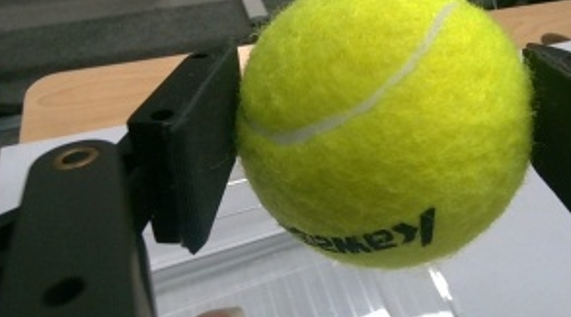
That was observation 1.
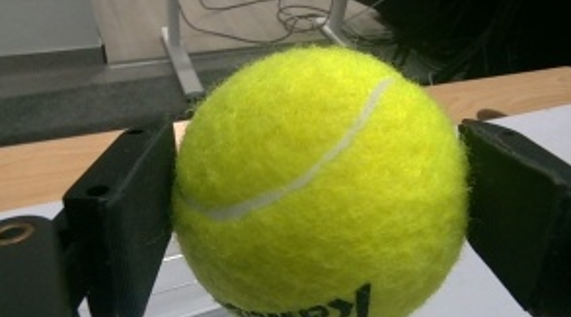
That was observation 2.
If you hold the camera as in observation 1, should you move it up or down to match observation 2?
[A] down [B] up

[B] up

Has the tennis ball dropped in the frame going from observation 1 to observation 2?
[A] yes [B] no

[A] yes

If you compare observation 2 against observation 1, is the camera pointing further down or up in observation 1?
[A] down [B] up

[A] down

